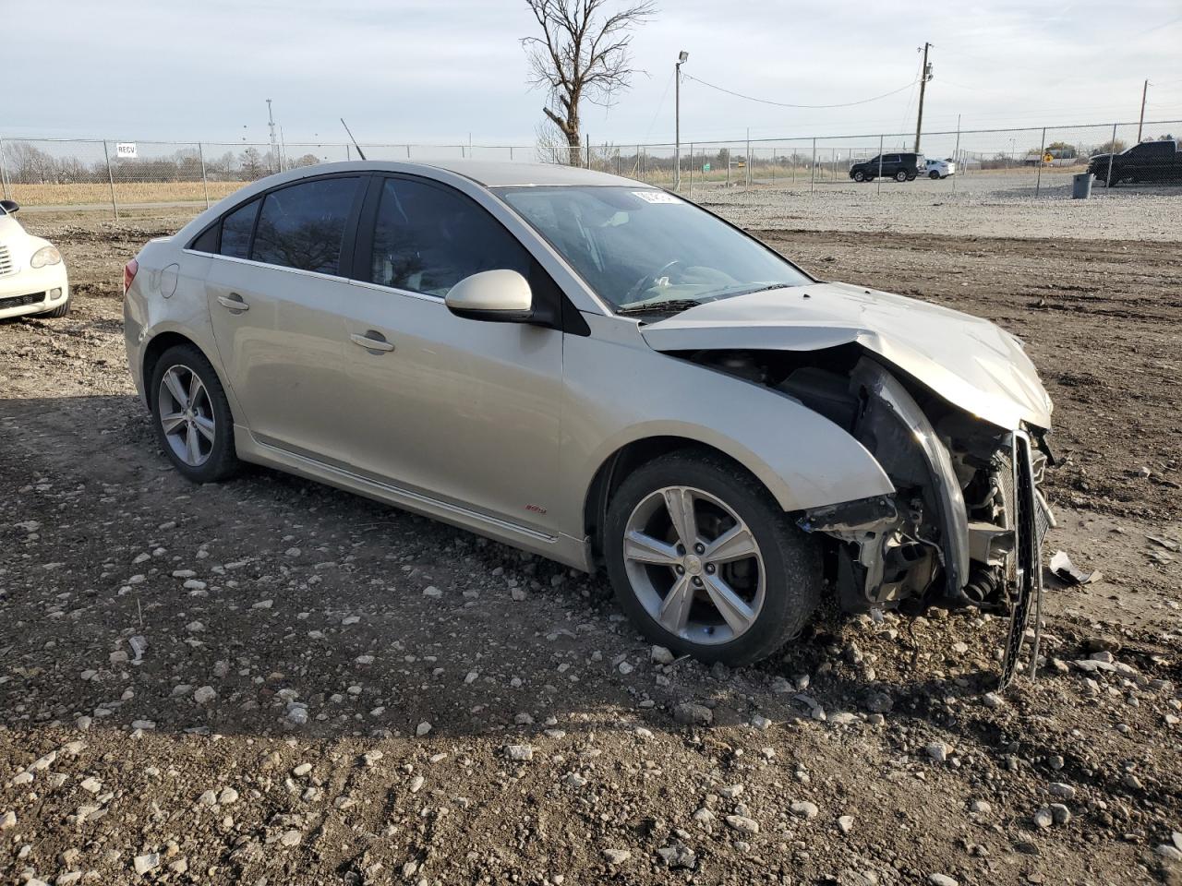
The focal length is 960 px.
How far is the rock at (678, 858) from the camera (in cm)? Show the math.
Endpoints: (657, 854), (695, 856)
Actual span ≈ 10.5 cm
Apparent span = √((695 - 657)² + (856 - 854)²) = 38 px
Depth = focal length × actual span / apparent span = 960 × 10.5 / 38 = 265.3 cm
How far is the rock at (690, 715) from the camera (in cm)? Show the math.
Endpoints: (672, 713), (713, 714)
Actual span ≈ 13.8 cm
Apparent span = √((713 - 672)² + (714 - 713)²) = 41 px
Depth = focal length × actual span / apparent span = 960 × 13.8 / 41 = 323.1 cm
